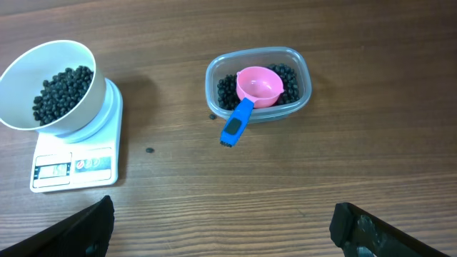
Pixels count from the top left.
What's the lateral misalignment of the small pink plastic scoop seen at <259, 82> relative to the jaws?
A) 2.2in right
B) 2.2in left

A) 2.2in right

If I wanted my jaws lined up with the scale seen at <76, 155>, how far would I slide sideways?
A) 10.2in right
B) 10.2in left

B) 10.2in left

Quick check: fingertips to the scale seen at <76, 155>, along the approach axis, how far?
A) 7.4in
B) 10.5in

B) 10.5in

